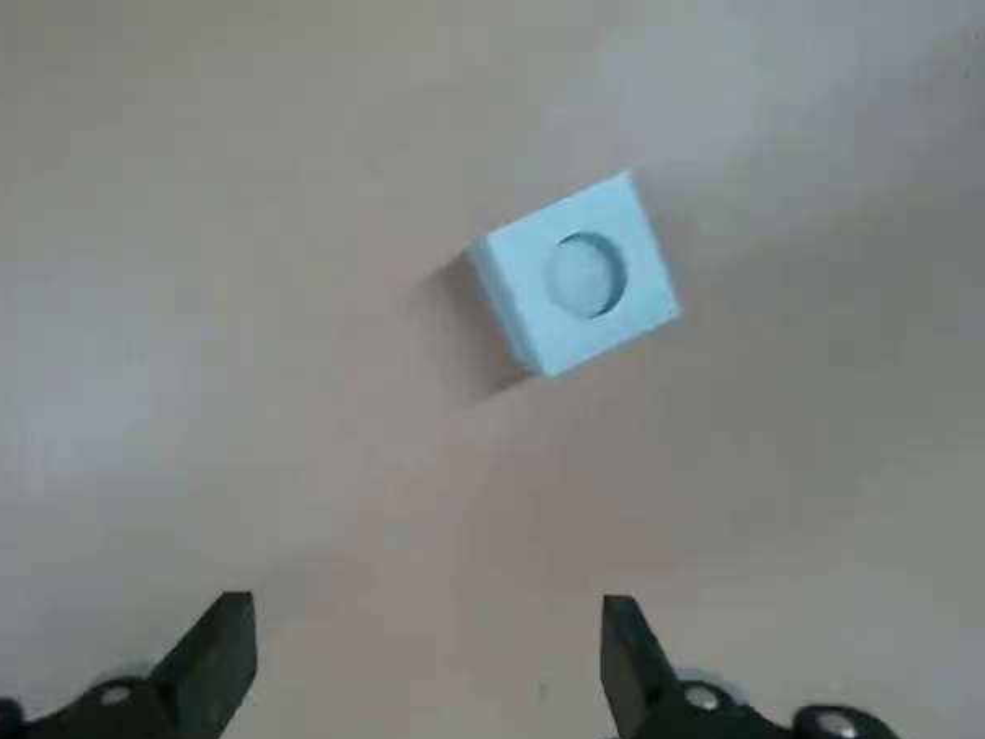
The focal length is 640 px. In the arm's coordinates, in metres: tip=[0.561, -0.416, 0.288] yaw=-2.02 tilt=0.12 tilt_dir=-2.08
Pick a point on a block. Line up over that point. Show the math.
Block: pixel (572, 277)
Going straight down, the gripper lands at: (410, 420)
Gap right in the image: about 0.093 m
Gap up in the image: about 0.093 m
Image right, in the arm's axes = (cos(yaw), sin(yaw)) = (cos(-2.02), sin(-2.02)) = (-0.434, -0.901)
Image up, in the arm's axes = (-sin(yaw), cos(yaw)) = (0.901, -0.434)
Move = gap right * image right + gap up * image up = 0.093 * (-0.434, -0.901) + 0.093 * (0.901, -0.434) = (0.043, -0.124) m
Goal = tip + move = (0.561, -0.416) + (0.043, -0.124) = (0.604, -0.540) m
Distance to move = sqrt(0.043^2 + (-0.124)^2) = 0.131 m
Lined up before moving (within 0.02 m)? 0.131 >= 0.02, so no
